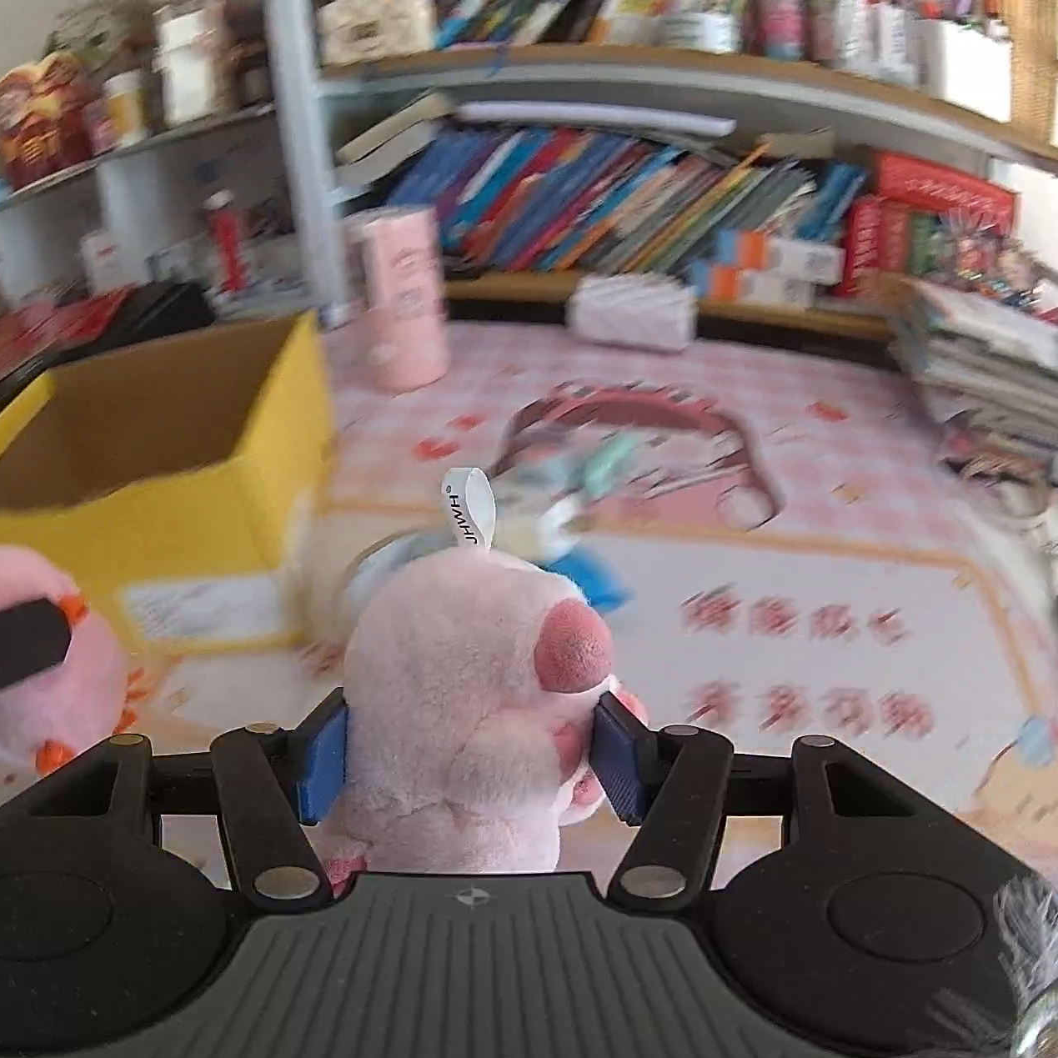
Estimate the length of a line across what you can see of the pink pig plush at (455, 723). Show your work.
True span ≈ 4.8 cm
Opposite edges: (349, 709), (588, 742)
Span in pixels = sqrt((588 - 349)^2 + (742 - 709)^2) = 241 px
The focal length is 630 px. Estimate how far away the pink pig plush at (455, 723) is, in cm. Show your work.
Depth = focal length * true span / span in pixels = 630 * 4.8 / 241 = 12.5 cm
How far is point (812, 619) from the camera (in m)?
0.313
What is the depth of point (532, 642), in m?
0.114
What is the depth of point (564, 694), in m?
0.115
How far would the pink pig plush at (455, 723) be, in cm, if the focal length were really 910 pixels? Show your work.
Depth = focal length * true span / span in pixels = 910 * 4.8 / 241 = 18.1 cm
